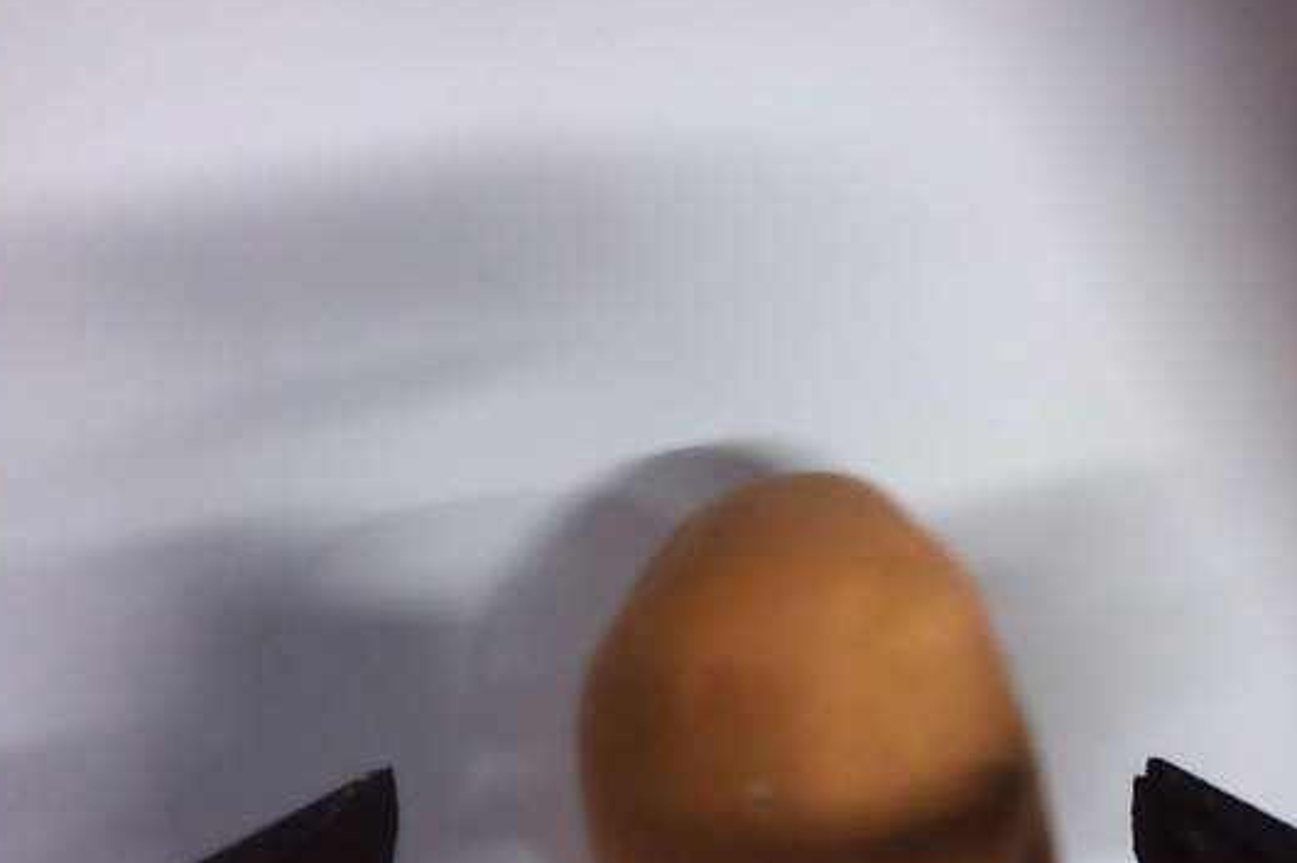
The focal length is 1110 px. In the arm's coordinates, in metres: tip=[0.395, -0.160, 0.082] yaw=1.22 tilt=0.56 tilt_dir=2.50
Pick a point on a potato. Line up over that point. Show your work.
Potato: at (815, 820)
Spot straight below the gripper: (770, 802)
Error right in the image ~ 0.004 m
Error up in the image ~ -0.002 m
Image right, in the arm's axes = (cos(yaw), sin(yaw)) = (cos(1.22), sin(1.22)) = (0.344, 0.939)
Image up, in the arm's axes = (-sin(yaw), cos(yaw)) = (-0.939, 0.344)
Move = error right * image right + error up * image up = 0.004 * (0.344, 0.939) + (-0.002) * (-0.939, 0.344) = (0.003, 0.003) m
Goal = tip + move = (0.395, -0.160) + (0.003, 0.003) = (0.398, -0.157) m
Length of the move = sqrt(0.003**2 + 0.003**2) = 0.004 m
Lined up already (within 0.02 m)? 0.004 < 0.02, so yes
